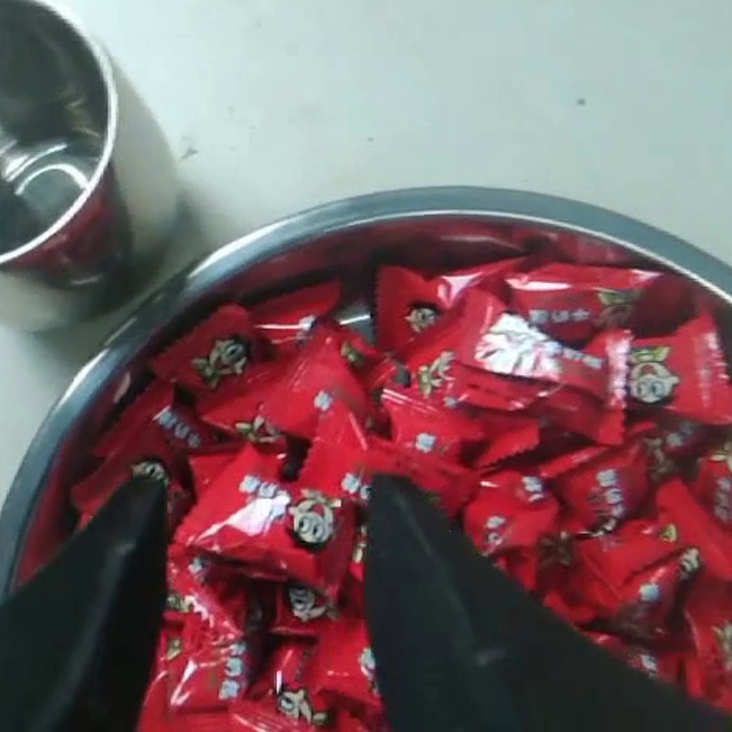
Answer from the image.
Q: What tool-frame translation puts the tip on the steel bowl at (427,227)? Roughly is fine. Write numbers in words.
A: right by two inches, up by one inch, forward by four inches
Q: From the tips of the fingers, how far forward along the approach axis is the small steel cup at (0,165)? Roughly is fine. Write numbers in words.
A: five inches
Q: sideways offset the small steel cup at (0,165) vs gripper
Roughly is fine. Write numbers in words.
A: left by three inches
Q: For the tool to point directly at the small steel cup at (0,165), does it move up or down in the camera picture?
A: up
